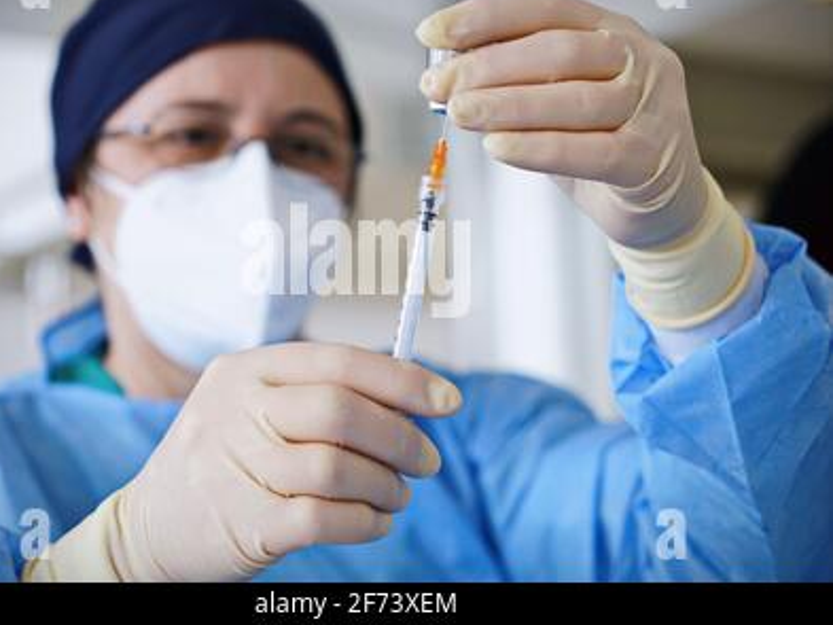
Operator: If you measured straight from the syringe at column 424, row 225 to the eyeglasses at column 219, row 140 with a ruler, what would you get? Report lengths in centimeters. Digits only.
Robot: 19.6
Operator: If you measured straight from the navy blue surgical cap at column 170, row 37 to the surface at column 831, row 388 with a ruler, what would you get? Report lengths in centimeters. Digits only.
Robot: 37.6
Operator: If you measured straight from the surface at column 772, row 367 to the white latex glove at column 266, row 467 with a ruler, what would you get? Report lengths in centimeters. Digits only.
Robot: 21.8
Operator: If you measured straight from the white face mask at column 215, row 253 to the surface at column 624, row 505 with a ruler, what would you get? Report lengths in centimeters. Digits only.
Robot: 23.9
Operator: What's the z-distance of the eyeglasses at column 219, row 140 from the camera? Report lengths in centimeters. Digits only.
Robot: 73.3
